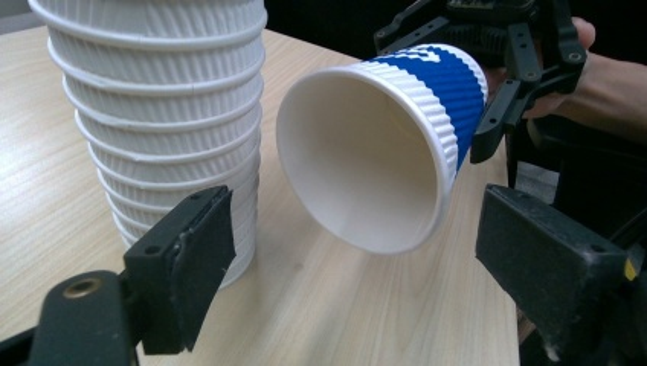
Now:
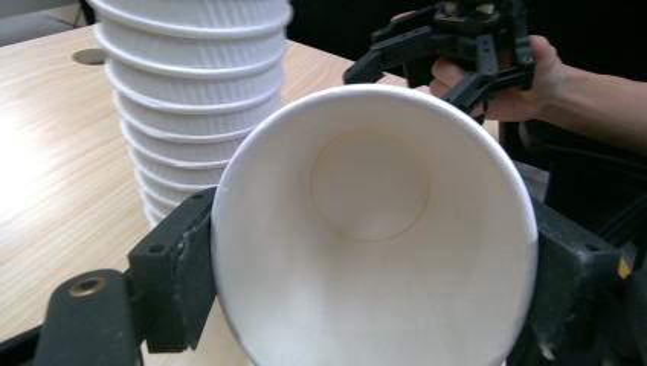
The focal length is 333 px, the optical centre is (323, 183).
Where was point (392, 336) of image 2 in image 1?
out of view
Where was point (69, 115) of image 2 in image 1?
[44, 110]
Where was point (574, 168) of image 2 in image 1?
[584, 167]
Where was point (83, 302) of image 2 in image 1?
on the gripper
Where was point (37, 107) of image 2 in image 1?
[9, 102]
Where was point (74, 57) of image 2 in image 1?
hidden
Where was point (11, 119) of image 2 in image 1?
out of view
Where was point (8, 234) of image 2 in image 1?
out of view
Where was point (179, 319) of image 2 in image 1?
on the gripper
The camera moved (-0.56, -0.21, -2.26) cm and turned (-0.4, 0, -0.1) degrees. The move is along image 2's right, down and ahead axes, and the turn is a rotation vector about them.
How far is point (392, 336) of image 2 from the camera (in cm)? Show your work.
In image 1: out of view, so can't triangulate
Depth ≈ 9.2 cm
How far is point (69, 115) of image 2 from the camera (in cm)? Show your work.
In image 1: (44, 110)
Lens distortion: small
Corrected for the turn = (44, 110) rotated by (0.4, 0, 0.1) degrees = (44, 107)
Disparity in x = 44 - 69 = -25 px
Pixels from centre = 44 - 323 = -279 px
Depth = (focal length * move right - pixels from centre * move ahead) / disparity = (333 * (-0.56) - (-279) * (-2.26)) / (-25) = (-186.48 - 630.54) / (-25) = -817.02 / (-25) = 32.7 cm
